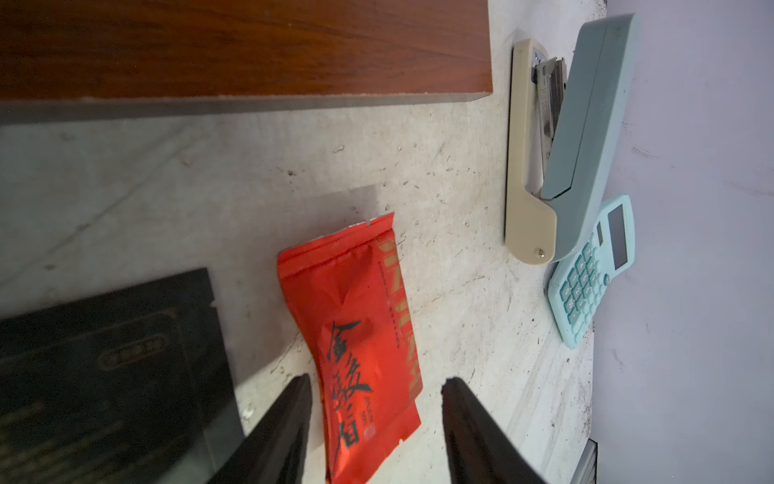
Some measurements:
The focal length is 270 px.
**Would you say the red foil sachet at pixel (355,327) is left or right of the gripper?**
Left, I think.

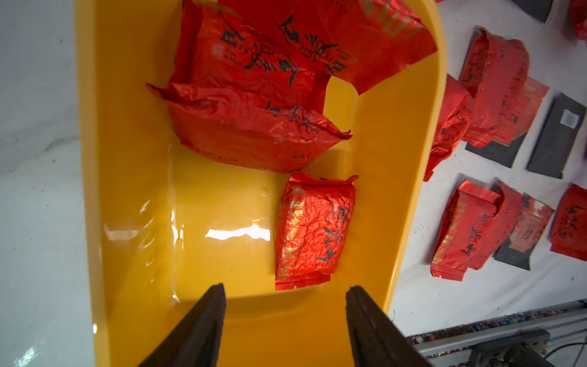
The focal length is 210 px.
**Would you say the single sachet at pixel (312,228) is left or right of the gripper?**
Right, I think.

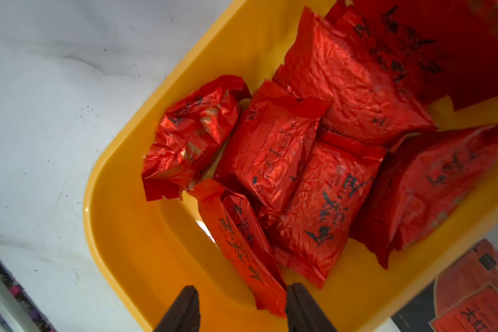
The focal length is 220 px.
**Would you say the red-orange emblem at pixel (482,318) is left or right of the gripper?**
Right, I think.

